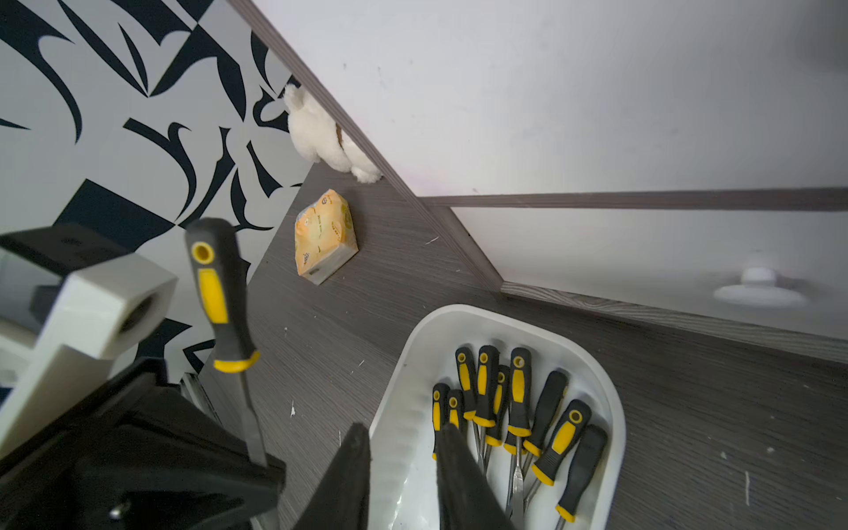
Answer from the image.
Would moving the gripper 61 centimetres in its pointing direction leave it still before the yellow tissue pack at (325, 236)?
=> nope
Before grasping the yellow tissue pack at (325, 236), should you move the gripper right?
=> nope
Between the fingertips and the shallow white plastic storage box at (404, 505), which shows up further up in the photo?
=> The fingertips.
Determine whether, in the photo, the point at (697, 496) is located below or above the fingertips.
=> Below.
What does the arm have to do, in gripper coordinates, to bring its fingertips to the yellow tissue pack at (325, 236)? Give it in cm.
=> Left: 13.4 centimetres, down: 8.0 centimetres and forward: 37.3 centimetres.
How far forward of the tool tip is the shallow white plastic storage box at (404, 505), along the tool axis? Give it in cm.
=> About 9.0 centimetres.
